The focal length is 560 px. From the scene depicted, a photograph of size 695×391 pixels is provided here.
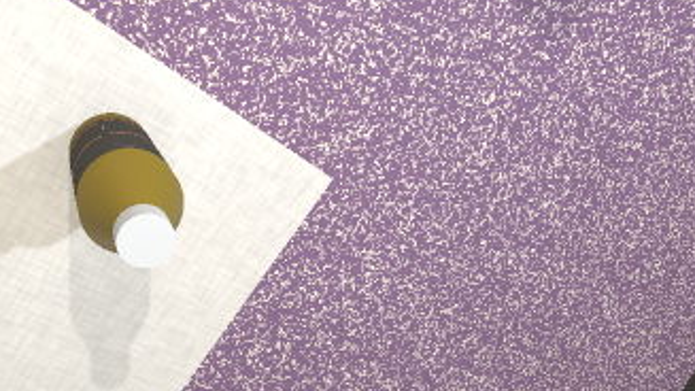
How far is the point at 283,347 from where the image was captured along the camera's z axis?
532 millimetres

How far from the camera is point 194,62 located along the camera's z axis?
0.398 metres

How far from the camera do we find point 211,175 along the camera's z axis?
434mm

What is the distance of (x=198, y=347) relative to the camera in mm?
485

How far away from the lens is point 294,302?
519 mm

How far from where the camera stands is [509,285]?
2.115ft

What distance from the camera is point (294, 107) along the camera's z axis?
45.0 centimetres
